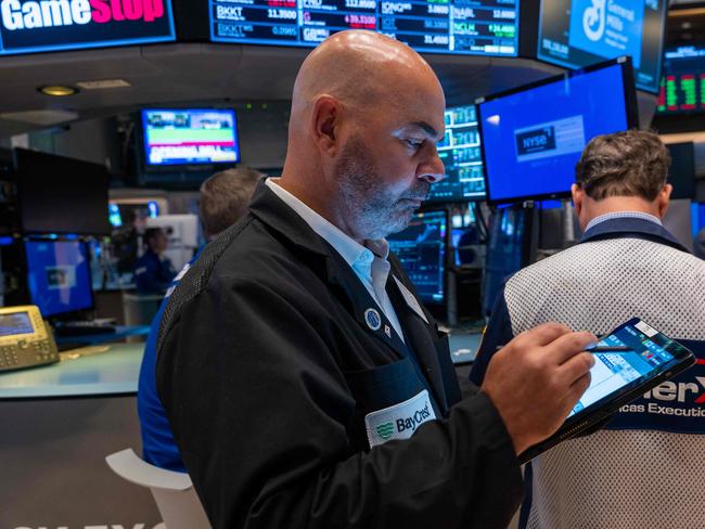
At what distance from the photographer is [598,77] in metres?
2.03

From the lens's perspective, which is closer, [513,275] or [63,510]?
[513,275]

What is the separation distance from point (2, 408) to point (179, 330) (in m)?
1.96

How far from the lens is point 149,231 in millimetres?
6098

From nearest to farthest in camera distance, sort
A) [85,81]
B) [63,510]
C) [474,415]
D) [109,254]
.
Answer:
1. [474,415]
2. [63,510]
3. [85,81]
4. [109,254]

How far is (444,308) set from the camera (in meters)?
2.94

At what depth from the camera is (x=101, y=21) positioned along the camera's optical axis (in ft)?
8.29

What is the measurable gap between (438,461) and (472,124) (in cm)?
271

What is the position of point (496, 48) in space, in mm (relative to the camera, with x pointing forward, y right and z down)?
(2965, 684, -1030)

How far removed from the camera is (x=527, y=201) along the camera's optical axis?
7.68 feet

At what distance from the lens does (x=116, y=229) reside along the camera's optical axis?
792 centimetres

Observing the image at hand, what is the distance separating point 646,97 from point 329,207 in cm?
349

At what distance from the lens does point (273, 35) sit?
2645mm

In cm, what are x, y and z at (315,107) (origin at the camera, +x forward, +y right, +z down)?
(88, -5, -22)

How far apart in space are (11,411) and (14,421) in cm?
4

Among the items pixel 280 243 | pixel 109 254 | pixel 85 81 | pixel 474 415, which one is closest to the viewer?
pixel 474 415

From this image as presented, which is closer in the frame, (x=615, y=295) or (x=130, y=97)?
(x=615, y=295)

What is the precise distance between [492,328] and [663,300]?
0.39 meters

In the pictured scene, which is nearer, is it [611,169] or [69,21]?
[611,169]

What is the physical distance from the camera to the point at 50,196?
325 centimetres

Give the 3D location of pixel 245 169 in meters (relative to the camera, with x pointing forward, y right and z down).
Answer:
(2.35, -0.40, -0.36)

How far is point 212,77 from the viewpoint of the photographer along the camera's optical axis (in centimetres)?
294

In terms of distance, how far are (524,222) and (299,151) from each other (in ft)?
5.24
